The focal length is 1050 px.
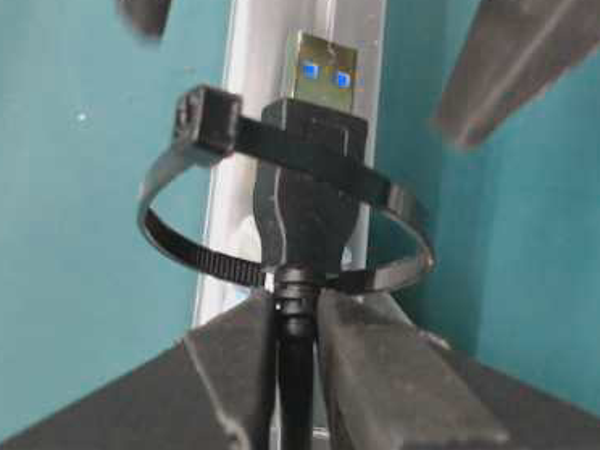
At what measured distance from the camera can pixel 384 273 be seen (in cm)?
17.7

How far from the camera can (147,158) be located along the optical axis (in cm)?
22.7

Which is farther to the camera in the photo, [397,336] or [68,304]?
[68,304]

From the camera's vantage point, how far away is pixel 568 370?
0.226m

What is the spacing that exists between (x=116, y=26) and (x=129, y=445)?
0.157 metres

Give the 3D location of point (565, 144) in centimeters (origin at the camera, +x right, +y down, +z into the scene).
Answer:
(6.0, -1.8, 24.4)

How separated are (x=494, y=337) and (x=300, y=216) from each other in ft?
0.310

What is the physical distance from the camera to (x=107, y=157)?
8.89 inches

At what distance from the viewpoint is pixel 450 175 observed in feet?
0.776

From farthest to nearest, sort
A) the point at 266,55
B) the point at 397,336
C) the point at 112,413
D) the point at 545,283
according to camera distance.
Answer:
1. the point at 545,283
2. the point at 266,55
3. the point at 397,336
4. the point at 112,413

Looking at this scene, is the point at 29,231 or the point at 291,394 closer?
the point at 291,394

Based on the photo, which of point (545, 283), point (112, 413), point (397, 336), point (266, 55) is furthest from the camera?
point (545, 283)

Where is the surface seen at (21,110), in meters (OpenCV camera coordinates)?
(-0.060, -0.025, 0.226)

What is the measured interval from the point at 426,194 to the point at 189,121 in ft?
0.399

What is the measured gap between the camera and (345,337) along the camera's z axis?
12.9 centimetres

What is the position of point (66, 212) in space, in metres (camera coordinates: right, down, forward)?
(-0.049, -0.003, 0.220)

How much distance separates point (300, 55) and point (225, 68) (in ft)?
0.277

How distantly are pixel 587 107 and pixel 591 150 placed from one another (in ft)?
0.036

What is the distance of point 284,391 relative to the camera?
13.7cm

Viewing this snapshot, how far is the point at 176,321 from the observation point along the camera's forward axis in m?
0.216

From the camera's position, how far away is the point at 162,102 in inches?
9.13

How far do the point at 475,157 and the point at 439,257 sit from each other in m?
0.025

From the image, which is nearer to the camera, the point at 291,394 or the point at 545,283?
the point at 291,394
